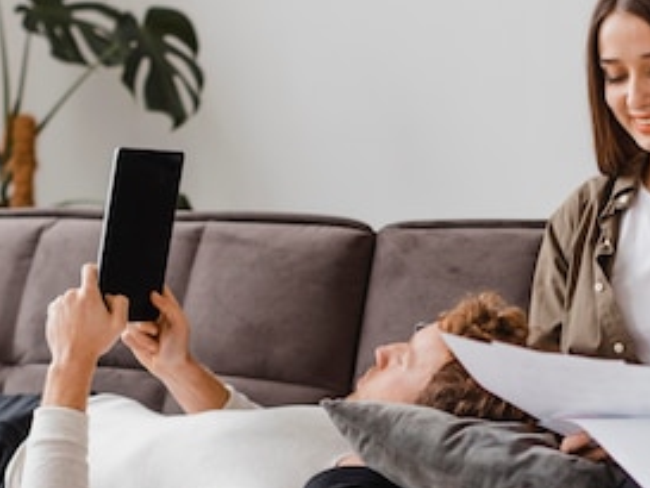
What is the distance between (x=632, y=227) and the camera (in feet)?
8.11

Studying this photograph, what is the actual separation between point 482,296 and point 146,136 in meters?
2.33

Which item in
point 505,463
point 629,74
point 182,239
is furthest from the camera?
point 182,239

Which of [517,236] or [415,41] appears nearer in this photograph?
[517,236]

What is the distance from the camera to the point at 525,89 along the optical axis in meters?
4.19

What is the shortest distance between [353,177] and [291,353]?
1.54 m

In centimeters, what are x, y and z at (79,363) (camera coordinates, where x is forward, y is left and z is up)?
(237, 29, -14)

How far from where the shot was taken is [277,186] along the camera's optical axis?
14.6ft

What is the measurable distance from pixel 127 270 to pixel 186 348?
176 mm

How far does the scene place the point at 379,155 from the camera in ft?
14.2

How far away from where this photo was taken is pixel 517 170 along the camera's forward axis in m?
4.19

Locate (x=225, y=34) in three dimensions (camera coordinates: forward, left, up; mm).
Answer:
(4501, 225, 472)

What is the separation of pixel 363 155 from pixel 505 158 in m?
0.33

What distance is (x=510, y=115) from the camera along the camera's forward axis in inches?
165

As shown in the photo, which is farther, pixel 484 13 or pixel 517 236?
pixel 484 13

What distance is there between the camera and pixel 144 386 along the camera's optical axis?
9.70ft

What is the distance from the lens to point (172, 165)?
2454 millimetres

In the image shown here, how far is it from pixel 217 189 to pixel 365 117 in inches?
16.0

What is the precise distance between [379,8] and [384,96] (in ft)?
0.63

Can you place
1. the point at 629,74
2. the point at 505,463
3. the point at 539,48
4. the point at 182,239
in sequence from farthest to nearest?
the point at 539,48
the point at 182,239
the point at 629,74
the point at 505,463

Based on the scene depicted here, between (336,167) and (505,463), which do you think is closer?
(505,463)

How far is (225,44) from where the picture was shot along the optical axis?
4500 mm

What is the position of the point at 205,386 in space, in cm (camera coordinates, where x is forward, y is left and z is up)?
(261, 16, -19)
